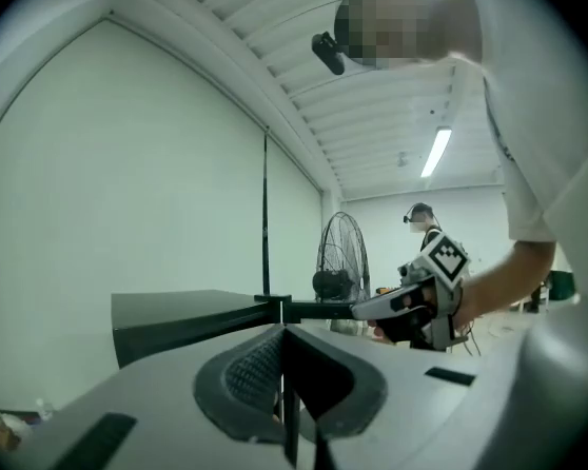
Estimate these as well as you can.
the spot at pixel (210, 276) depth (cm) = 85
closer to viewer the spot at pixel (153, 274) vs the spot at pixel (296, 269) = spot at pixel (153, 274)
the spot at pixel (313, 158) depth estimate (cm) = 226
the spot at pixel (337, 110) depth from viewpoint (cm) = 166
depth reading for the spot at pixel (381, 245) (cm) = 330
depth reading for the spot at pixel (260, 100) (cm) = 127
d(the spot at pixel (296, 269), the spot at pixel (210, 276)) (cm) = 109
